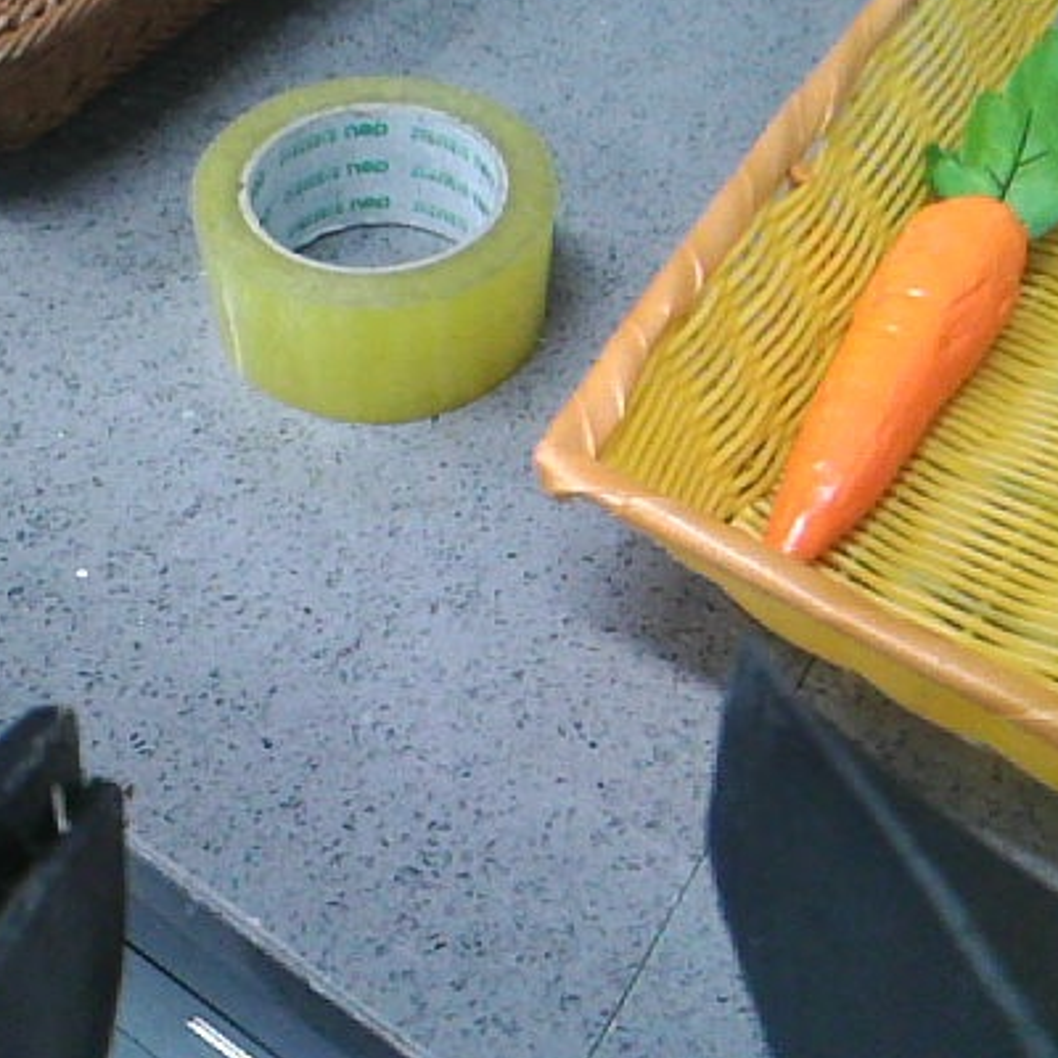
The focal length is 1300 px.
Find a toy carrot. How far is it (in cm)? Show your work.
Location: (932, 308)
Opposite edges: (880, 266), (999, 334)
Apparent size = √((999 - 880)² + (334 - 266)²) = 137 px
Real size ≈ 3.7 cm
Distance = focal length × real size / apparent size = 1300 × 3.7 / 137 = 35.1 cm
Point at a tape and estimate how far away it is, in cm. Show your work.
Location: (408, 339)
Opposite edges: (202, 249), (551, 249)
Apparent size = 551 - 202 = 349 px
Real size ≈ 10.2 cm
Distance = focal length × real size / apparent size = 1300 × 10.2 / 349 = 38.0 cm
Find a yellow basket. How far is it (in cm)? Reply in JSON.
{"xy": [1038, 585], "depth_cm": 34.1}
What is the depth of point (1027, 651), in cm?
32.8
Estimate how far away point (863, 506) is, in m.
0.340
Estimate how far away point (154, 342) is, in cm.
42.1
